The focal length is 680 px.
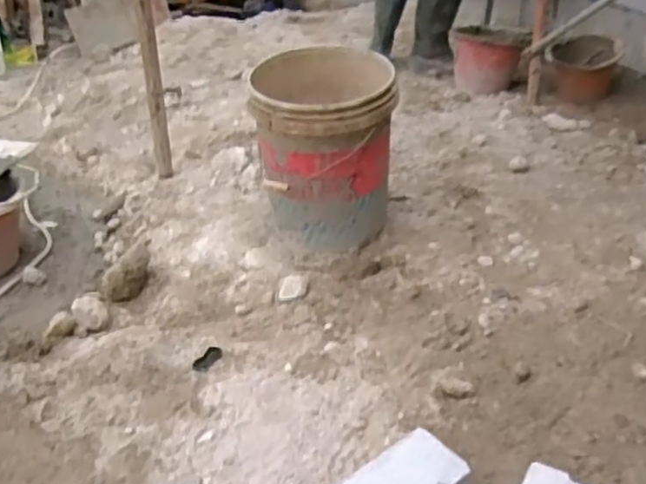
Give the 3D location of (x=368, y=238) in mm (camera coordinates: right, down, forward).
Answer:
(102, -9, 1521)

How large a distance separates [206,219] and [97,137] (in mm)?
766

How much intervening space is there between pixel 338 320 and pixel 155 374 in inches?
13.46

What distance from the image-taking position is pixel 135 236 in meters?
1.695

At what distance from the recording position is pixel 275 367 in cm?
117.4

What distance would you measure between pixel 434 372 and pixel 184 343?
46.2 cm

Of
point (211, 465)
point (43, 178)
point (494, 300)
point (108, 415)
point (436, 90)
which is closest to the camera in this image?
point (211, 465)

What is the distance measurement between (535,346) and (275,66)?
0.790 meters

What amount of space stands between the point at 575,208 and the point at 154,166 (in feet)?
3.915

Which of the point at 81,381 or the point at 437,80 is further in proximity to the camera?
the point at 437,80

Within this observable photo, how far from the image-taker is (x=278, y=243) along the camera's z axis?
1.539 meters

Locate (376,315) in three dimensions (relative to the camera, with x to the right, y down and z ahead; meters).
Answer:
(0.102, 0.139, 1.299)

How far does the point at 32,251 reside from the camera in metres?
1.693

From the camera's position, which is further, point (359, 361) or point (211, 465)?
point (359, 361)

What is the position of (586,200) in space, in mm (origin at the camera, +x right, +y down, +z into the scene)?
(640, -100, 1632)

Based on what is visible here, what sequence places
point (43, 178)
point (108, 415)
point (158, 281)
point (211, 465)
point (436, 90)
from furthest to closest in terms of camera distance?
point (436, 90), point (43, 178), point (158, 281), point (108, 415), point (211, 465)

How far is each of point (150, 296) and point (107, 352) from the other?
0.828ft

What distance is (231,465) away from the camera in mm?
984

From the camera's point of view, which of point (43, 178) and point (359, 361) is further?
point (43, 178)

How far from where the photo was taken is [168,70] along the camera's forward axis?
2.726 meters

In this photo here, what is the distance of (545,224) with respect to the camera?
154.4 cm

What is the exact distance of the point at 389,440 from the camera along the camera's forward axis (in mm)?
1001

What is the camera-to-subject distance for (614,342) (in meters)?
1.182
